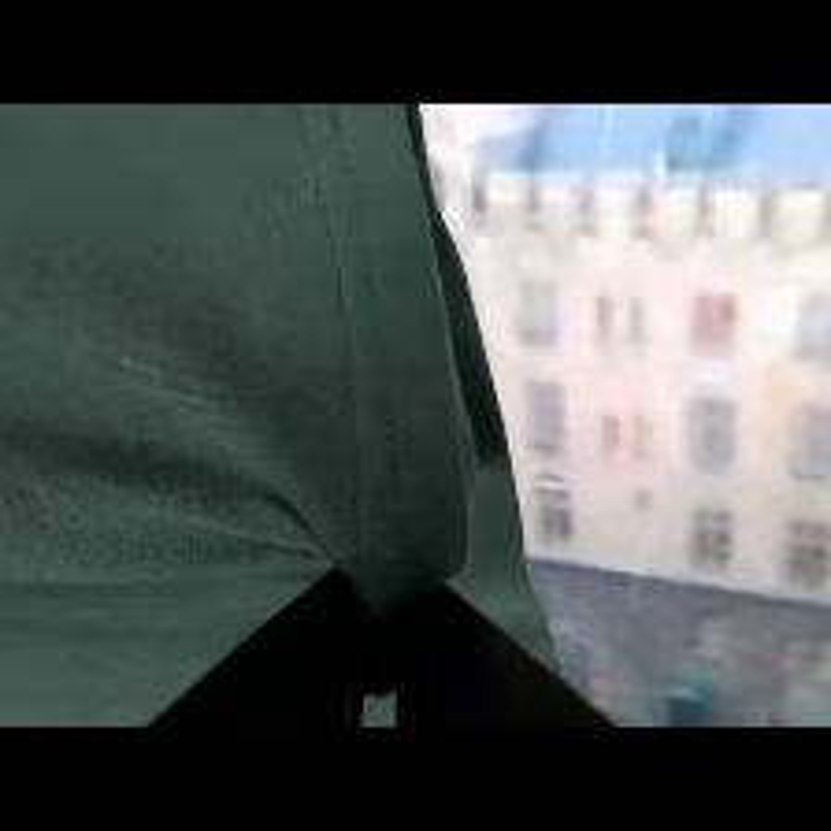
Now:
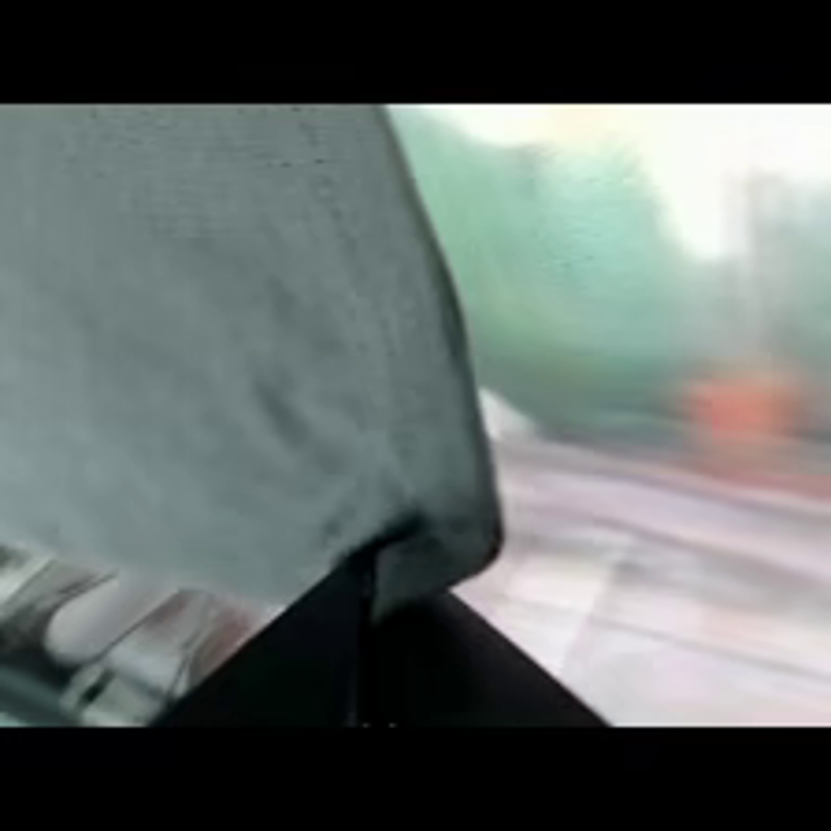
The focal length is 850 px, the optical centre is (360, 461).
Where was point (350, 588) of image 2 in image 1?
on the gripper
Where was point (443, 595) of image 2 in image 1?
on the gripper
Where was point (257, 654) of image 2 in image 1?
on the gripper
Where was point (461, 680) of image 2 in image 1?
on the gripper
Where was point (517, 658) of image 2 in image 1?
on the gripper
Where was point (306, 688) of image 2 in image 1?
on the gripper
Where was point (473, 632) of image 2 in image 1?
on the gripper
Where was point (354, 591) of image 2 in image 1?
on the gripper
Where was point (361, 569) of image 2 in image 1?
on the gripper
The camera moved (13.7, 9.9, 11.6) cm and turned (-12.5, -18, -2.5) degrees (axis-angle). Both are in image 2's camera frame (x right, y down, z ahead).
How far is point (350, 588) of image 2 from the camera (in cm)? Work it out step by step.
Same point in image 1: it moves with the camera, so can't triangulate
Estimated depth ≈ 14.5 cm
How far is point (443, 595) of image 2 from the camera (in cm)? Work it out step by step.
Same point in image 1: it moves with the camera, so can't triangulate
Estimated depth ≈ 14.3 cm
